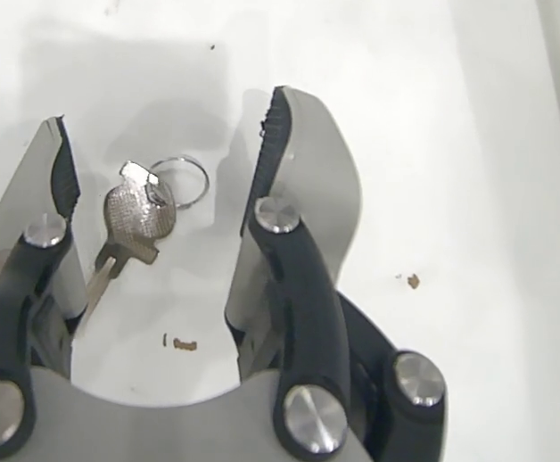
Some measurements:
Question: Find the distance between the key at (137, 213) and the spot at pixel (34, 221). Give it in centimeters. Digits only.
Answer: 5.6

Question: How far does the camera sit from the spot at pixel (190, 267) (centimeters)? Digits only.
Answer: 14.8

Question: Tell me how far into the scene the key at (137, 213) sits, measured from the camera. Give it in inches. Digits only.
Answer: 5.4

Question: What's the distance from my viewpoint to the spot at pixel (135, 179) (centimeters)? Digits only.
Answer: 13.5

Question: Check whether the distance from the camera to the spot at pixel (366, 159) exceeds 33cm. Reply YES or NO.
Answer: NO

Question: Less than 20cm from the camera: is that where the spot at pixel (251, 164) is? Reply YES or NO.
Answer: YES

